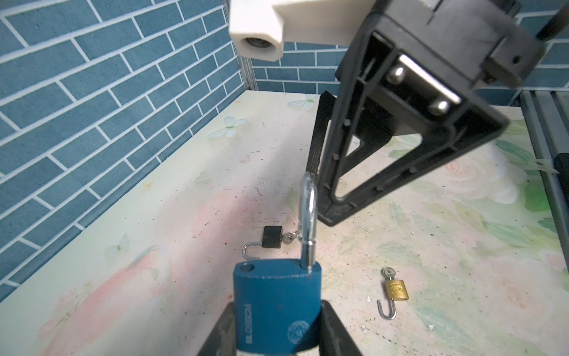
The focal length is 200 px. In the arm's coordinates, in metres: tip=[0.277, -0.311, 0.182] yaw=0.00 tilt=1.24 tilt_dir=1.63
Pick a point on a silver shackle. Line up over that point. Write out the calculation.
Silver shackle: at (307, 209)
Going straight down, the gripper lands at: (275, 310)
Error right in the picture ≈ 0.020 m
Error up in the picture ≈ 0.025 m
Picture right, in the arm's axes = (cos(yaw), sin(yaw)) = (cos(0.00), sin(0.00)) = (1.000, 0.000)
Picture up, in the arm's axes = (-sin(yaw), cos(yaw)) = (0.000, 1.000)
Move = error right × picture right + error up × picture up = 0.020 × (1.000, 0.000) + 0.025 × (0.000, 1.000) = (0.020, 0.025) m
Goal = tip + move = (0.277, -0.311) + (0.020, 0.025) = (0.297, -0.286) m
Distance to move = √(0.020² + 0.025²) = 0.032 m
Already lined up (within 0.02 m)? 0.032 ≥ 0.02, so no
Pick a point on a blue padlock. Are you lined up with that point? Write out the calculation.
Blue padlock: at (277, 287)
Going straight down, the gripper lands at: (275, 310)
Error right in the picture ≈ 0.004 m
Error up in the picture ≈ 0.001 m
Picture right, in the arm's axes = (cos(yaw), sin(yaw)) = (cos(0.00), sin(0.00)) = (1.000, 0.000)
Picture up, in the arm's axes = (-sin(yaw), cos(yaw)) = (0.000, 1.000)
Move = error right × picture right + error up × picture up = 0.004 × (1.000, 0.000) + 0.001 × (0.000, 1.000) = (0.004, 0.001) m
Goal = tip + move = (0.277, -0.311) + (0.004, 0.001) = (0.281, -0.310) m
Distance to move = √(0.004² + 0.001²) = 0.004 m
Lined up (within 0.02 m)? 0.004 < 0.02, so yes
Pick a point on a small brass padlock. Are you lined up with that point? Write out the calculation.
Small brass padlock: at (396, 288)
Going straight down, the gripper lands at: (275, 310)
Error right in the picture ≈ 0.119 m
Error up in the picture ≈ 0.059 m
Picture right, in the arm's axes = (cos(yaw), sin(yaw)) = (cos(0.00), sin(0.00)) = (1.000, 0.000)
Picture up, in the arm's axes = (-sin(yaw), cos(yaw)) = (0.000, 1.000)
Move = error right × picture right + error up × picture up = 0.119 × (1.000, 0.000) + 0.059 × (0.000, 1.000) = (0.119, 0.059) m
Goal = tip + move = (0.277, -0.311) + (0.119, 0.059) = (0.396, -0.252) m
Distance to move = √(0.119² + 0.059²) = 0.133 m
Lined up (within 0.02 m)? 0.133 ≥ 0.02, so no
